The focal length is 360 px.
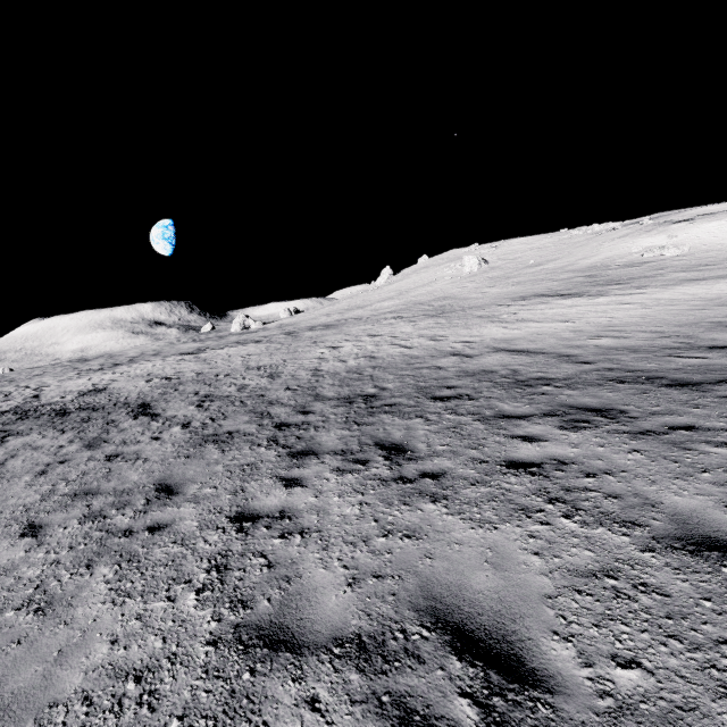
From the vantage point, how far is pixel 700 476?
14.8ft

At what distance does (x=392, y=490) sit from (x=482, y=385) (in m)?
5.67

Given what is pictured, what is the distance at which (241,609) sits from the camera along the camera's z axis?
3.53 meters

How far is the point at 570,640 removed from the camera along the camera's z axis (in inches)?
108

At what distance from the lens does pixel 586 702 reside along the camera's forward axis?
7.67 feet

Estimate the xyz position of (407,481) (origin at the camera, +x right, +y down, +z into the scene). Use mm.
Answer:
(662, 1780, 5504)

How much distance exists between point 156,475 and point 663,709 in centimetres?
781

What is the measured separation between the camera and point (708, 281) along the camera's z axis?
19953 mm

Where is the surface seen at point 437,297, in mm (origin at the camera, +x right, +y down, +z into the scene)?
(8079, -7215, 39469)

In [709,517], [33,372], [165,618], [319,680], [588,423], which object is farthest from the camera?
[33,372]

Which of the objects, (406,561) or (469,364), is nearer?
(406,561)

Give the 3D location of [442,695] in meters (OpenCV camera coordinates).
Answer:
(0.54, 2.29, 2.51)

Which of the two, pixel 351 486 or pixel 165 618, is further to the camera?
pixel 351 486

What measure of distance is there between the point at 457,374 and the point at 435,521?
7803 millimetres

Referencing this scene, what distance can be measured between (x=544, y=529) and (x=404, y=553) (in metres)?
1.56

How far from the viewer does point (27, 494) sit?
23.9ft

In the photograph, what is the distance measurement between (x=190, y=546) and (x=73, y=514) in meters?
3.03

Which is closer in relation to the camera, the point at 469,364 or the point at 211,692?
the point at 211,692

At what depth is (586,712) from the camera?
89.9 inches

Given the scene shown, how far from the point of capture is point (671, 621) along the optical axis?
2.77m

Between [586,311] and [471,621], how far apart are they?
63.5 ft

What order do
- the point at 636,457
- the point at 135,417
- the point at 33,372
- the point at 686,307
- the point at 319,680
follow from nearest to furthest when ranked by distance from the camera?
the point at 319,680 < the point at 636,457 < the point at 135,417 < the point at 686,307 < the point at 33,372

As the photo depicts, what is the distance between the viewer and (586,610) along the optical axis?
9.74 ft
